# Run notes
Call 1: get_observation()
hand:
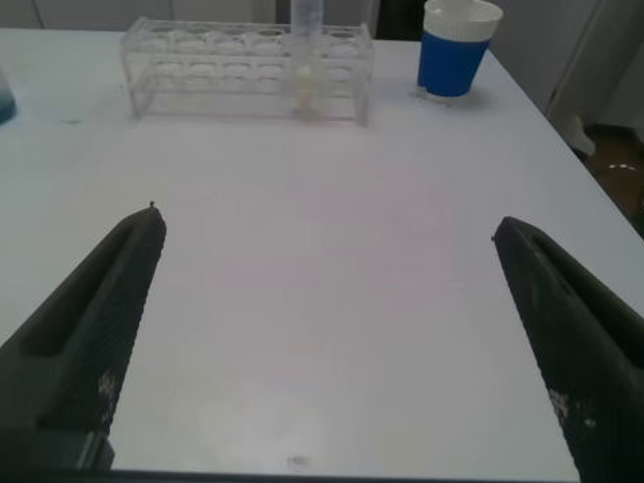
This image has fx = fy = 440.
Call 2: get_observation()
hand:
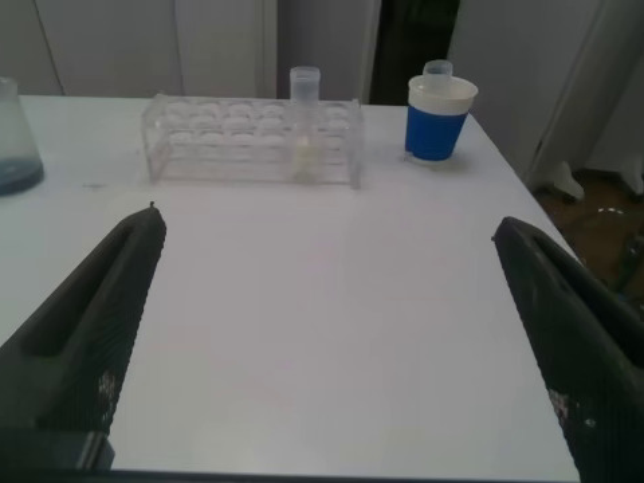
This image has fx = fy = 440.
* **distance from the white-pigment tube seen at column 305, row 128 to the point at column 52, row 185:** 0.29 meters
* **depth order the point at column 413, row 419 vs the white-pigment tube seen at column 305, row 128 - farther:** the white-pigment tube seen at column 305, row 128
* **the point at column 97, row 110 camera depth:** 0.62 meters
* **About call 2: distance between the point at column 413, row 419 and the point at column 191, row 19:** 1.25 meters
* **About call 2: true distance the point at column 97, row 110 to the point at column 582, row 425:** 0.69 meters
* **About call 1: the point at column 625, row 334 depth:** 0.08 meters
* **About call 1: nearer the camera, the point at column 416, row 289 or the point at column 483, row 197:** the point at column 416, row 289
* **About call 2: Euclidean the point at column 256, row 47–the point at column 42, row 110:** 0.58 meters
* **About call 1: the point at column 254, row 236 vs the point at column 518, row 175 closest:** the point at column 254, row 236
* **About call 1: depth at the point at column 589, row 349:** 0.08 meters
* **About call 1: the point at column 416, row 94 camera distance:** 0.51 meters
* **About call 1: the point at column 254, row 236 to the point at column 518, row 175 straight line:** 0.24 meters
